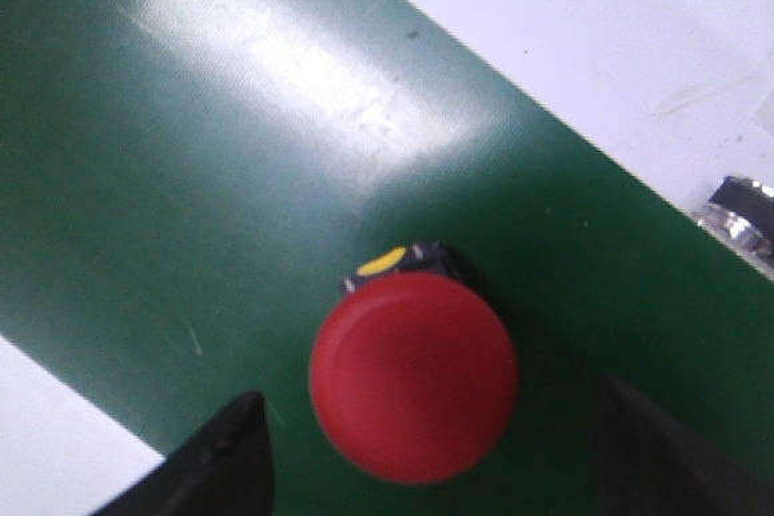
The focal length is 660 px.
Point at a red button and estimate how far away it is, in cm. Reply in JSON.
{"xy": [414, 359], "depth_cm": 13.6}
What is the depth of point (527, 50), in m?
0.26
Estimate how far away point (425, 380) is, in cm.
13.6
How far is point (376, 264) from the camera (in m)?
0.19
